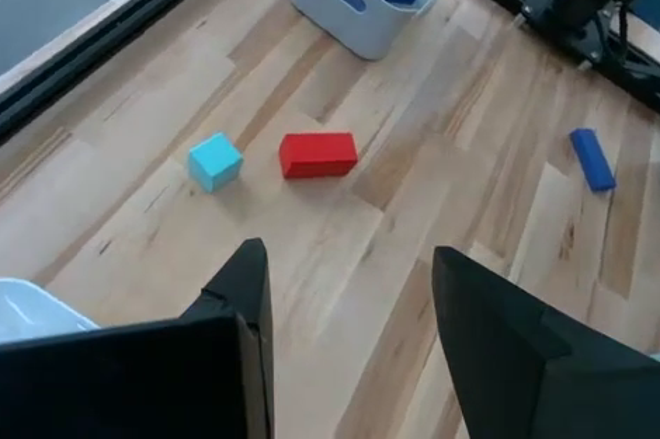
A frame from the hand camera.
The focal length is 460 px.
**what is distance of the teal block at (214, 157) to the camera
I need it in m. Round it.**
Looks like 0.35 meters.

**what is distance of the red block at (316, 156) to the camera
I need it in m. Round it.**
Looks like 0.38 meters.

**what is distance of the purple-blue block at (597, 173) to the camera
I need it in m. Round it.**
Looks like 0.51 meters.

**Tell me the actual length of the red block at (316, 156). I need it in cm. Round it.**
It measures roughly 7 centimeters.

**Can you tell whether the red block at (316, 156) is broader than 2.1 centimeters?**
Yes.

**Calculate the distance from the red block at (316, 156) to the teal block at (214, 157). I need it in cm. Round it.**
roughly 8 centimeters

